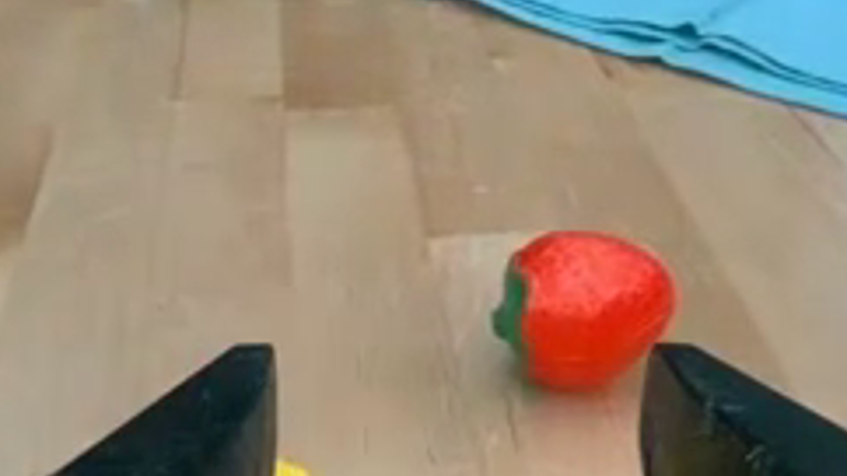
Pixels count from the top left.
Operator: Quick check: the red strawberry wider than 11 centimetres?
(a) Yes
(b) No
Robot: b
Operator: distance from camera to the red strawberry?
(a) 14.4 centimetres
(b) 6.9 centimetres
(c) 63.0 centimetres
(d) 30.1 centimetres
Robot: d
